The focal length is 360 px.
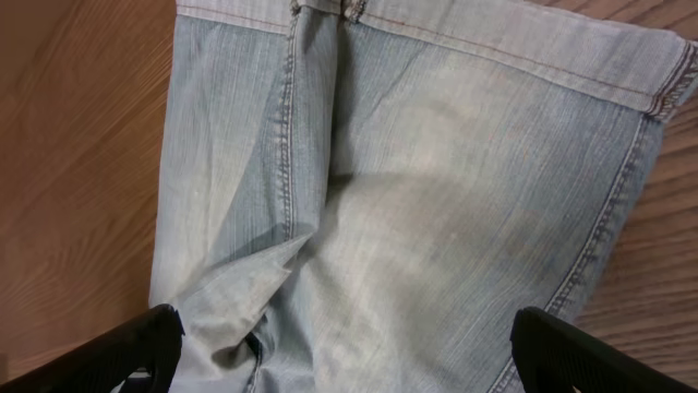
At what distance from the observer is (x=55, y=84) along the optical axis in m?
0.44

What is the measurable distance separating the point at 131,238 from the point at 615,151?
43.7 cm

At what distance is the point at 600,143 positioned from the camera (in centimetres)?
18.1

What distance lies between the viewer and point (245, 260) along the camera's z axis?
0.963ft

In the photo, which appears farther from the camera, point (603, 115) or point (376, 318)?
point (376, 318)

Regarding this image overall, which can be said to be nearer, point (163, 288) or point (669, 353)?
point (669, 353)

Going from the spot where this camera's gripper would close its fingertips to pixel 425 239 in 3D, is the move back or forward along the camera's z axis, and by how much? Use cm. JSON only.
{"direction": "forward", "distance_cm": 13.3}

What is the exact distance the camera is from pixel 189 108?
32.4 centimetres

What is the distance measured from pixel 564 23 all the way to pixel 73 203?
53.9cm

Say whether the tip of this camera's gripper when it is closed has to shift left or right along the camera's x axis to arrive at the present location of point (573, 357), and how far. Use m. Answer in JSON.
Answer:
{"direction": "right", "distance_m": 0.046}

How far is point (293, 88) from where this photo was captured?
0.26m

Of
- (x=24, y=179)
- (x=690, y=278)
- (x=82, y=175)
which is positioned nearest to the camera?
(x=690, y=278)

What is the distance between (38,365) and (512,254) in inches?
27.10

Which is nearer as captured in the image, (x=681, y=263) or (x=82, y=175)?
(x=681, y=263)

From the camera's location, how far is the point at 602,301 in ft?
0.61

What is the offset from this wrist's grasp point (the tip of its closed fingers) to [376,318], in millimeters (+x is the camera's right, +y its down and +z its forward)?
(22, 50, 150)

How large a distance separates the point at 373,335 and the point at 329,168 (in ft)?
0.40

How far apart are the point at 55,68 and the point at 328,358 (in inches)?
19.08

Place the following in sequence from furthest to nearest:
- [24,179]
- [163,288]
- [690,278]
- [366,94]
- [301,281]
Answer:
[24,179], [163,288], [301,281], [366,94], [690,278]

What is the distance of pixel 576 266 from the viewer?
191 mm

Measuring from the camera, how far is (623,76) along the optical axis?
6.80 inches

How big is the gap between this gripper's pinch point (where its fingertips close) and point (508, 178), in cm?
14.8

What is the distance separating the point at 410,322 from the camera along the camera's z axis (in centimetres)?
23.6

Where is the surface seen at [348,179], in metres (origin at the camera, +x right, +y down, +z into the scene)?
(0.002, -0.011, 0.256)

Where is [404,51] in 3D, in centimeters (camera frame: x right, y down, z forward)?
(3.8, -9.2, 22.7)

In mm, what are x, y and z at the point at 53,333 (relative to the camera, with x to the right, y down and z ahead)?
(-416, 198, 500)

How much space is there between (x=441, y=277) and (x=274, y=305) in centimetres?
14.0
